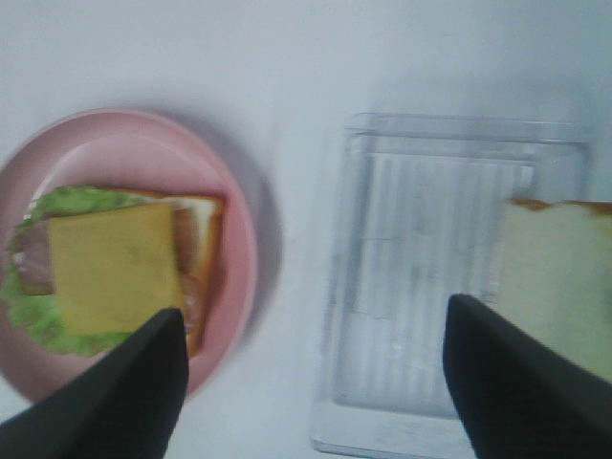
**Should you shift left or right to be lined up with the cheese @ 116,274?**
left

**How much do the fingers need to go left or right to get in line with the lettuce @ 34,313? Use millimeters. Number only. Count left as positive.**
+180

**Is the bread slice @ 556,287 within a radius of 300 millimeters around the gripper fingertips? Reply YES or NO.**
YES

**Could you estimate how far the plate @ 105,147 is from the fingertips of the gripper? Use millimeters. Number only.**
273

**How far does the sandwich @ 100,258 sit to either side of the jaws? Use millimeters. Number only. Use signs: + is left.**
+130

